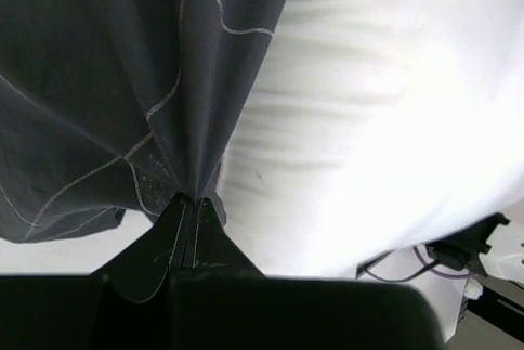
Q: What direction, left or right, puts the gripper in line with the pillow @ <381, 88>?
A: right
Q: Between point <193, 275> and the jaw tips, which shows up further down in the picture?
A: point <193, 275>
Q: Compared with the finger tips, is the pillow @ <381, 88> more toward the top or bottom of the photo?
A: top
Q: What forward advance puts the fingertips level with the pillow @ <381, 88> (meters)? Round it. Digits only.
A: 0.09
